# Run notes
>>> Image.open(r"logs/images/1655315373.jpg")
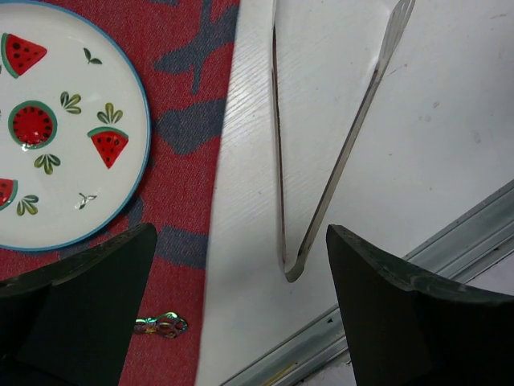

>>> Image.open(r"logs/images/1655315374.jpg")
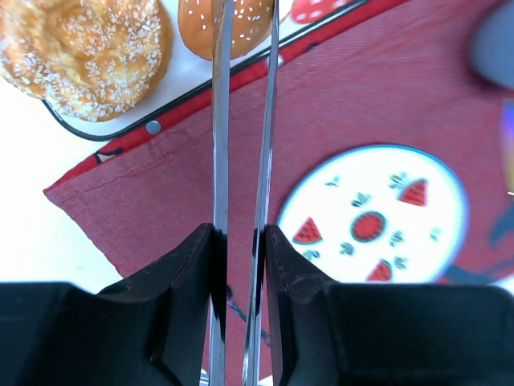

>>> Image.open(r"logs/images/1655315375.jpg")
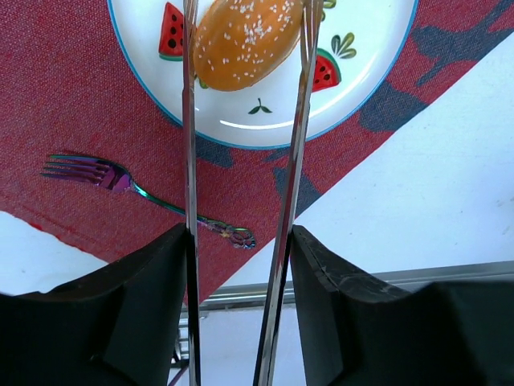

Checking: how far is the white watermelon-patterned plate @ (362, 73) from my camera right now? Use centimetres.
24.7
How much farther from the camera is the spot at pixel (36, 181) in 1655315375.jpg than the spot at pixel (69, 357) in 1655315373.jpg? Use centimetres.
17.7
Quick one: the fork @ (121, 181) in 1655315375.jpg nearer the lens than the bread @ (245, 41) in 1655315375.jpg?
No.
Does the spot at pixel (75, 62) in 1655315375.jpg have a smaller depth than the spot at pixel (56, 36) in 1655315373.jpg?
Yes.
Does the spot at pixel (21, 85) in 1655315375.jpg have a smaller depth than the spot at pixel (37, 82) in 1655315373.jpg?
Yes.
